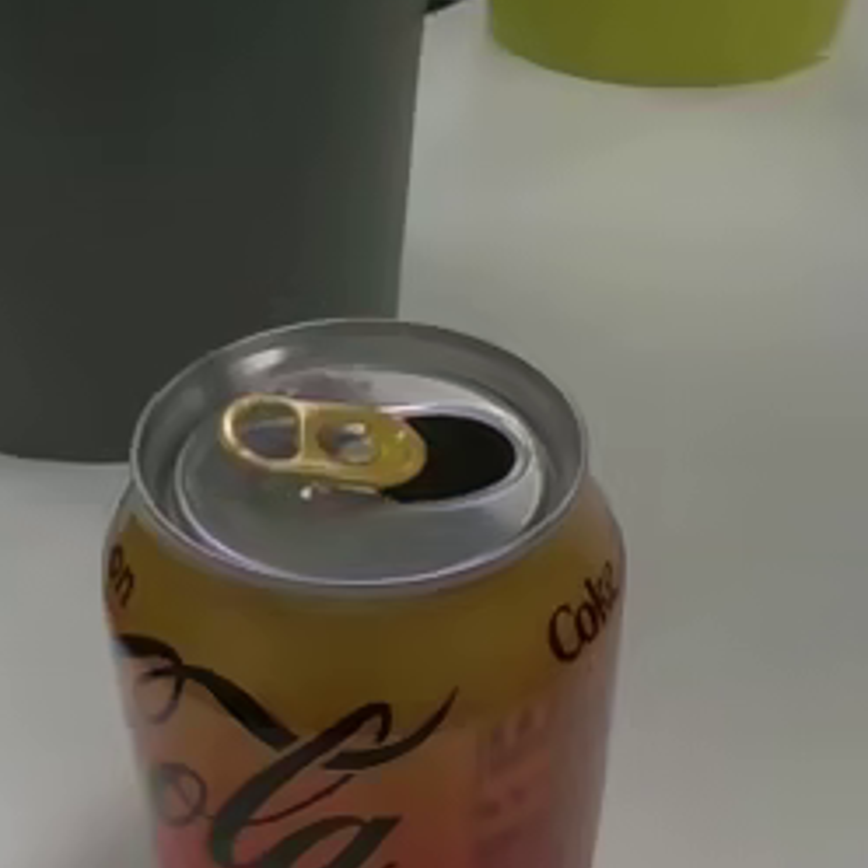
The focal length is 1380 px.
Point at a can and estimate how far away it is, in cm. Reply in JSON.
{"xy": [365, 649], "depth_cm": 14.9}
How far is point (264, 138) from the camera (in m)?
0.33
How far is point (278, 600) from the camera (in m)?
0.15
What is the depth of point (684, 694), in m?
0.31
